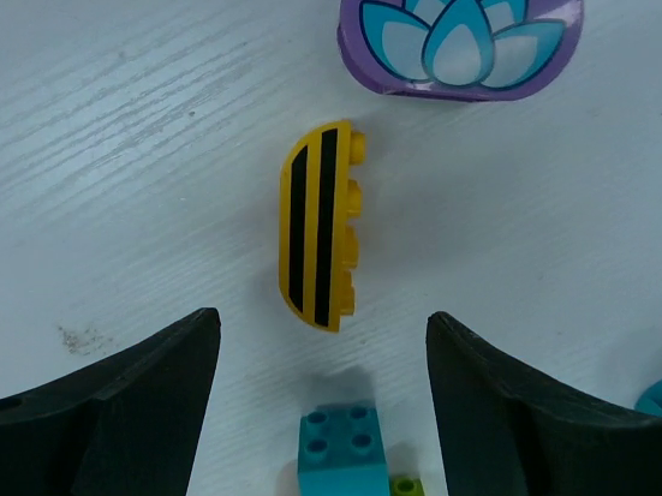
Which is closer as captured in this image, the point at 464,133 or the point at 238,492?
the point at 464,133

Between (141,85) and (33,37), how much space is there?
0.035 m

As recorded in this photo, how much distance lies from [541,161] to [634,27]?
0.049 meters

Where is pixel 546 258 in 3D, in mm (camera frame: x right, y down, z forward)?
(79, 4, 171)

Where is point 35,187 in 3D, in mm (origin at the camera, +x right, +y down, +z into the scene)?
(-101, -20, 160)

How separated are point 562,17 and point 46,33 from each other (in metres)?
0.150

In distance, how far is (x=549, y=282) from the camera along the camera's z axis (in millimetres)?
174

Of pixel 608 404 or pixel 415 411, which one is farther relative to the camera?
pixel 415 411

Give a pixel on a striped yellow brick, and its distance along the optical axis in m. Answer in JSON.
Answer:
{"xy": [315, 223], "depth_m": 0.135}

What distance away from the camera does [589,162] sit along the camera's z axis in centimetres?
16.2

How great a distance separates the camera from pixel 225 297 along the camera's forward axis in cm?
17.3

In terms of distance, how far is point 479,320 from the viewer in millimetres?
177

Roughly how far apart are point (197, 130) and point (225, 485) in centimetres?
14.6

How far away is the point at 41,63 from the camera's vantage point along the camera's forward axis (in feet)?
0.492

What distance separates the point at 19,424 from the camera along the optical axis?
0.057 metres

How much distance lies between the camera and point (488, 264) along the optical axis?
0.563 feet

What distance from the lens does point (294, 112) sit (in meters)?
0.156

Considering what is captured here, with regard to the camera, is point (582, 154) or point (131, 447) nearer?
point (131, 447)
